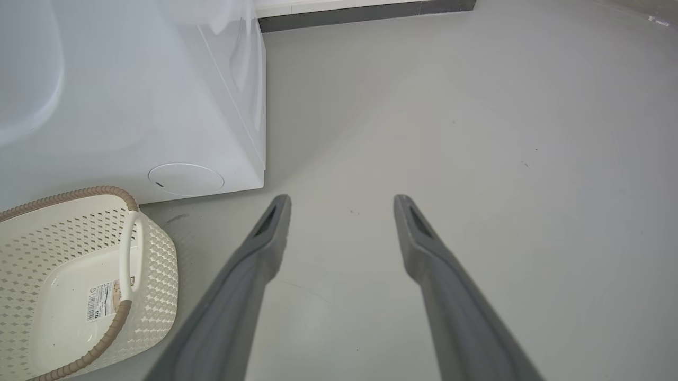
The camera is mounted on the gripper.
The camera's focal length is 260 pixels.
**Question:** Give the pixel coordinates of the washing machine.
**Answer:** 158,106

**Question:** Which is nearer to us in this shot, the basket at pixel 153,274 or the surface at 448,123?
**Answer:** basket at pixel 153,274

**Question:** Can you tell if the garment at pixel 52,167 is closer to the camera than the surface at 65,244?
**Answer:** not found

